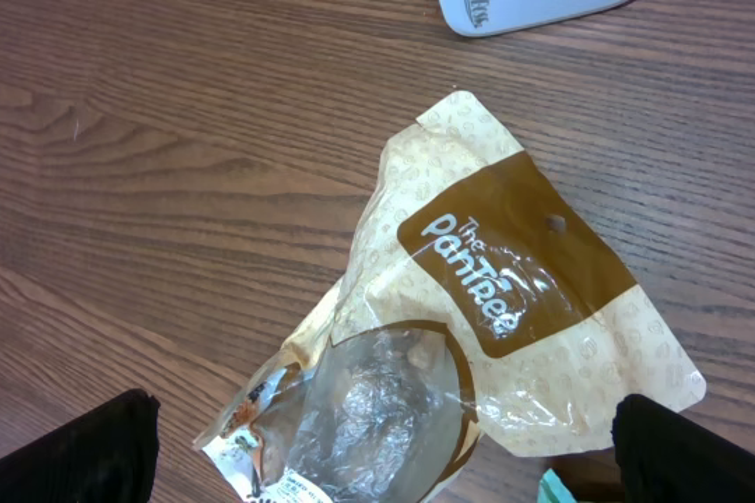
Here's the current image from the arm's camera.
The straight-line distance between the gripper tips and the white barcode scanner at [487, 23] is 19cm.
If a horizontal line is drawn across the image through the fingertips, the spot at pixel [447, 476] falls below it.
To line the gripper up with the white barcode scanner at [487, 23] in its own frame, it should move 4cm to the right and 8cm up.
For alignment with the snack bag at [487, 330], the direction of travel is right.
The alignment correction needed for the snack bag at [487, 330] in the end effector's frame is 3cm to the right and 3cm down.
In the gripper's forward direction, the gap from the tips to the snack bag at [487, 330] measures 7cm.
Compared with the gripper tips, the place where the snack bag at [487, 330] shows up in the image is higher.
